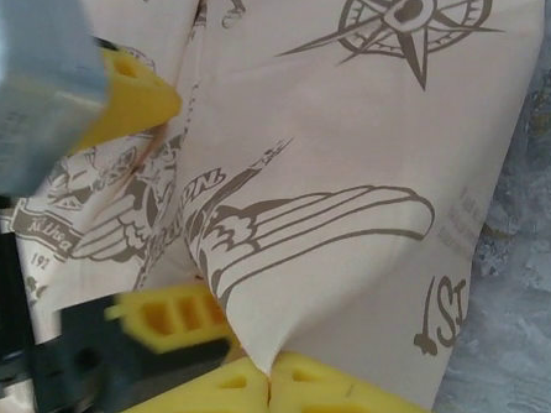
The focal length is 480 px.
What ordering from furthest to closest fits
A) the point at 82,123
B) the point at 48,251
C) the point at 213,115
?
1. the point at 48,251
2. the point at 213,115
3. the point at 82,123

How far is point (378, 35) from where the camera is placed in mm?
228

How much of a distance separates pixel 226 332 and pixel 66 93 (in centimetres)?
8.7

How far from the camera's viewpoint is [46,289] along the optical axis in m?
0.267

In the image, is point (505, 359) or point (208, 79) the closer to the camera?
point (505, 359)

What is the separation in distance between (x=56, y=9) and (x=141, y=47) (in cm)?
19.2

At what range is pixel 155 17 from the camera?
28.9 cm

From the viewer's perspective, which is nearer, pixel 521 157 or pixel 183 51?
pixel 521 157

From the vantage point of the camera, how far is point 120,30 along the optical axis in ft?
0.985

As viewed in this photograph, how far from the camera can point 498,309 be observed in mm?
198

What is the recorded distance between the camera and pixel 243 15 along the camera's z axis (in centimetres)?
26.9

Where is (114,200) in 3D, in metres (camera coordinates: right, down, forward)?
(-0.088, -0.003, 0.260)

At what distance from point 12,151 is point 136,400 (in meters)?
0.071

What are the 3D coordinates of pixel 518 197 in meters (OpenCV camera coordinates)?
(0.100, -0.004, 0.201)

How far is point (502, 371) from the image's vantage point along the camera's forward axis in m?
0.193

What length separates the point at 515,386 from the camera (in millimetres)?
191

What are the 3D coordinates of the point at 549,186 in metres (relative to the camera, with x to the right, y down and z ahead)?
(0.111, -0.008, 0.196)

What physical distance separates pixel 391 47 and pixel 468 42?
0.033 m

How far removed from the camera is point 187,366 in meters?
0.135

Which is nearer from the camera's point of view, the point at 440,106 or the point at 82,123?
the point at 82,123

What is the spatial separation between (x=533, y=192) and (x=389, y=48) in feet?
0.288

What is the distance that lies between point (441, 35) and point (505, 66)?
33mm

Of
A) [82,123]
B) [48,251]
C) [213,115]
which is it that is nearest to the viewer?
[82,123]
